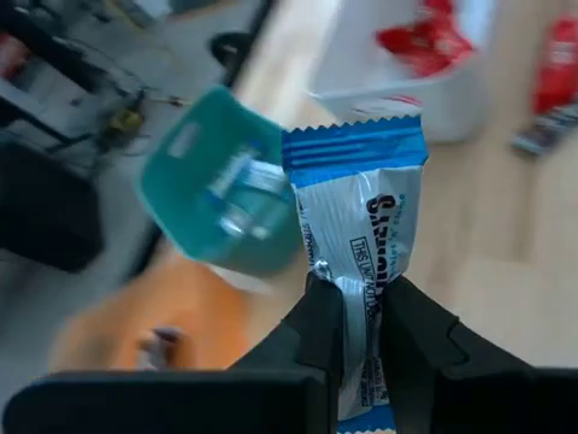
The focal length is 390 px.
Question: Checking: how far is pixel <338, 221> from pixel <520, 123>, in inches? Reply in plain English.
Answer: Taking depth into account, pixel <338, 221> and pixel <520, 123> are 11 inches apart.

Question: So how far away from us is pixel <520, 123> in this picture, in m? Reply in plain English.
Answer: In this image, the depth of pixel <520, 123> is roughly 0.29 meters.

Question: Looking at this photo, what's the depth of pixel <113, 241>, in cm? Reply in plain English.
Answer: Pixel <113, 241> is at a depth of 230 centimeters.

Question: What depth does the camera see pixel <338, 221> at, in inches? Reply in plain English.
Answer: Relative to the camera, pixel <338, 221> sits at a depth of 3 inches.

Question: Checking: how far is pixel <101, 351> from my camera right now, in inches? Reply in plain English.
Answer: The distance between the lens and pixel <101, 351> is 17 inches.

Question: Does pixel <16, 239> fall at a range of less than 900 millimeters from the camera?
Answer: no

